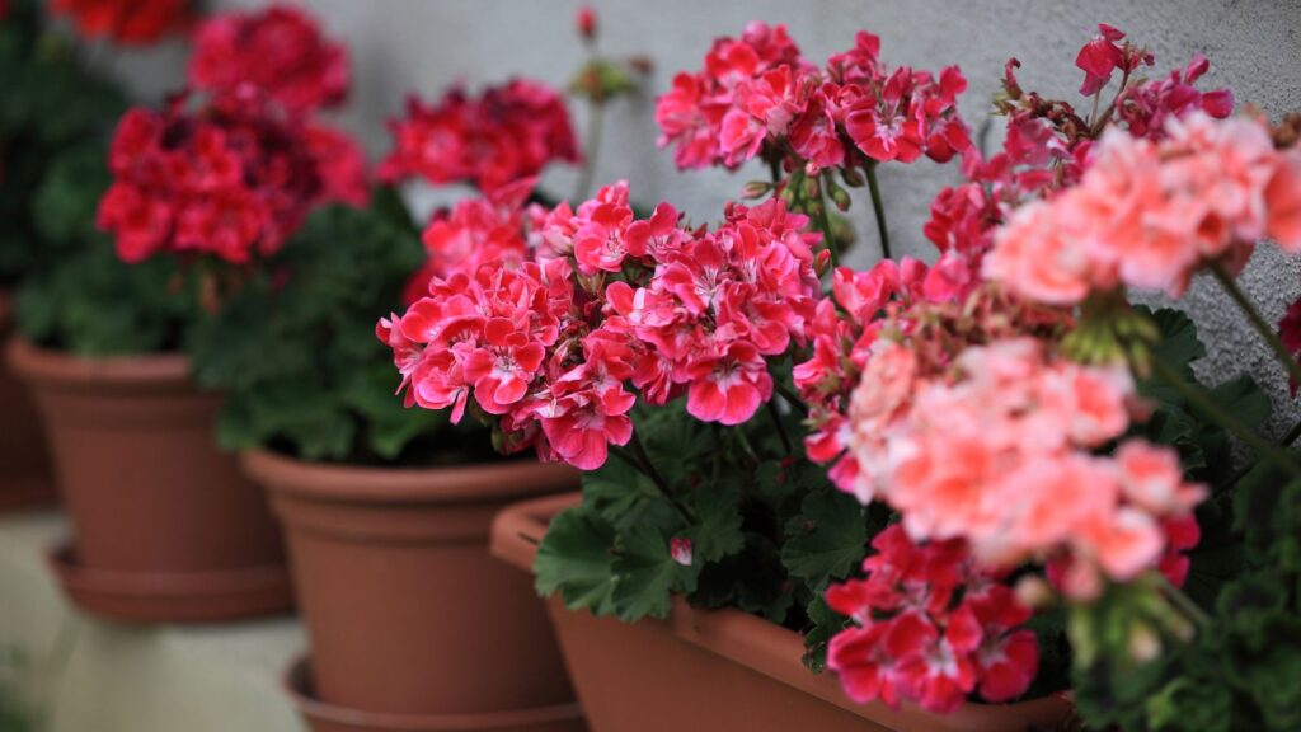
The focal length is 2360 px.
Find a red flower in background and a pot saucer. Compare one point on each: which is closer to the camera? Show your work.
Red flower in background: pixel (221, 177), depth ~ 154.0 cm
Pot saucer: pixel (174, 591), depth ~ 177.3 cm
Depths: 154.0 < 177.3
Closer: red flower in background
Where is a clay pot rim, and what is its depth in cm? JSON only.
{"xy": [403, 481], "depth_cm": 143.5}
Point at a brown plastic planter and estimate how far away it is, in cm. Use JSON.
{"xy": [418, 597], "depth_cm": 147.7}
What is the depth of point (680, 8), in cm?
157.6
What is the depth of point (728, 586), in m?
1.175
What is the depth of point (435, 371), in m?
1.096
